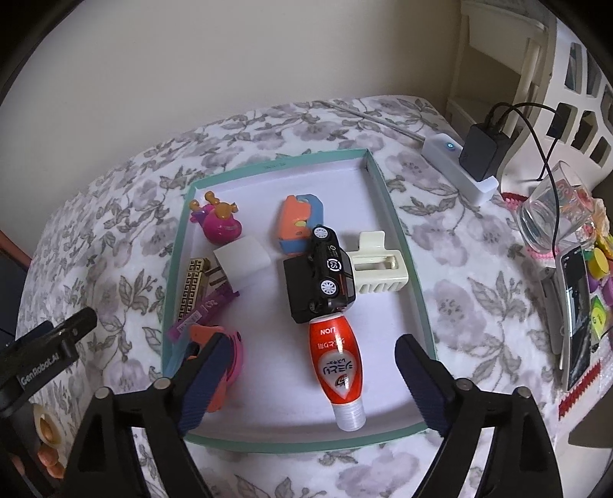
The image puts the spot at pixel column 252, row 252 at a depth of 0.206m.
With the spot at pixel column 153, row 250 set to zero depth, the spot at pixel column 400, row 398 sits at -0.103m.
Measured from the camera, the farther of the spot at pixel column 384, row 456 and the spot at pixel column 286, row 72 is the spot at pixel column 286, row 72.
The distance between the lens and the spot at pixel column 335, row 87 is 0.379m.
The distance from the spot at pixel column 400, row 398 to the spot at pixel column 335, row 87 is 0.529m.
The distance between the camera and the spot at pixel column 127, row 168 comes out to 0.393m.
